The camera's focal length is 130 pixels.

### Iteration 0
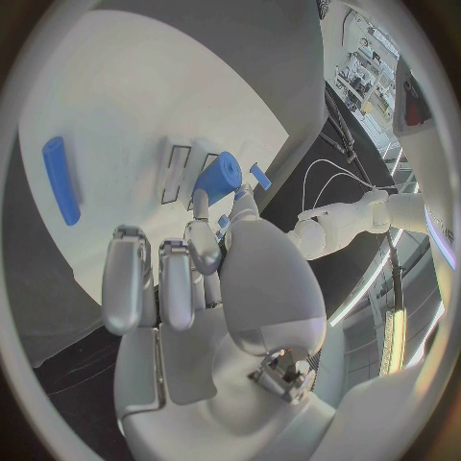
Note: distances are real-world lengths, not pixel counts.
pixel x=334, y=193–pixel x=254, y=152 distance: 67.5 centimeters
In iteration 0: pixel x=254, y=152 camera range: 20.6 centimeters
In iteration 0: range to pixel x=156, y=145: 9.0 centimeters

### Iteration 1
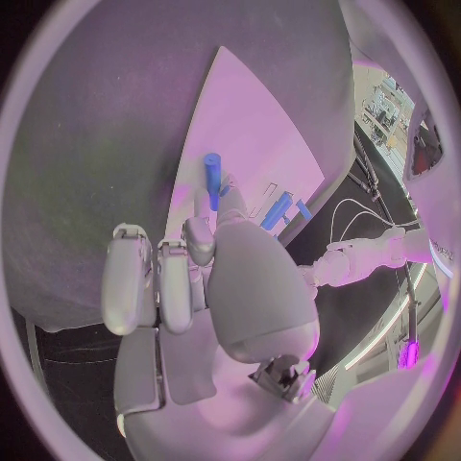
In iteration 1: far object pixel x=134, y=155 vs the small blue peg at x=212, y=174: the small blue peg at x=212, y=174
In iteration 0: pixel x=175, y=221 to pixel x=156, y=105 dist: 13.5 centimeters
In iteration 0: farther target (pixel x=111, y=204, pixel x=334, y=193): pixel x=334, y=193
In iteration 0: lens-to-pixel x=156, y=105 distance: 6.7 centimeters
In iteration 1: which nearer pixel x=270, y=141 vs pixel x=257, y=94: pixel x=257, y=94
